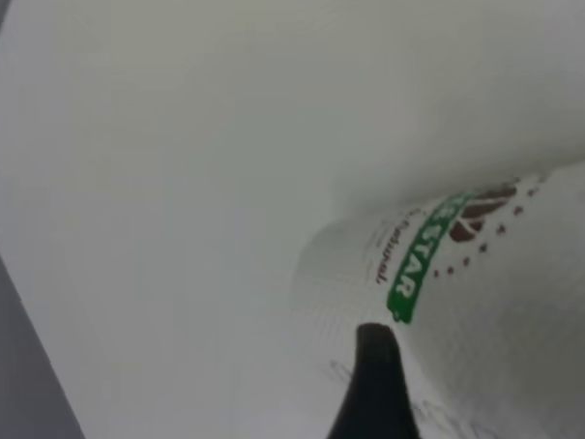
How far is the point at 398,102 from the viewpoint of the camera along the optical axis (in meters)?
0.23

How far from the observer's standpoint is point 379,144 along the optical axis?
9.62 inches

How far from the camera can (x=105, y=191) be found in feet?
1.28

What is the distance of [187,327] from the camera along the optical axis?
369 mm

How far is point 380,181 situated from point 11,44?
1.003ft

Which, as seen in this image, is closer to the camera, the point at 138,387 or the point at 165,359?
the point at 165,359

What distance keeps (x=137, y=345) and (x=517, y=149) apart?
0.982 ft

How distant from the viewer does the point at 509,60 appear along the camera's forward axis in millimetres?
203

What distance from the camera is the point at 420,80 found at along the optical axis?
0.741ft

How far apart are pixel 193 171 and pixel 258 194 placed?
0.161ft

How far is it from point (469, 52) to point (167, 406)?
1.012 feet

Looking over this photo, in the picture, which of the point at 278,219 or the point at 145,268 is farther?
the point at 145,268

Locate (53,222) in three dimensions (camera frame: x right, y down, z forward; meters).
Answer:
(-0.178, 0.003, 0.449)

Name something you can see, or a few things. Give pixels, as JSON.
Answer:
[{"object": "cup", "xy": [489, 309]}]

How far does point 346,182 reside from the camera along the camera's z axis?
0.26 m

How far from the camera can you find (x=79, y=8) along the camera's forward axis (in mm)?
356

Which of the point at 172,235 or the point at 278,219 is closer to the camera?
the point at 278,219

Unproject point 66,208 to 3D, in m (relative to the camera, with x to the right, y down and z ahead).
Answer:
(-0.162, -0.008, 0.431)
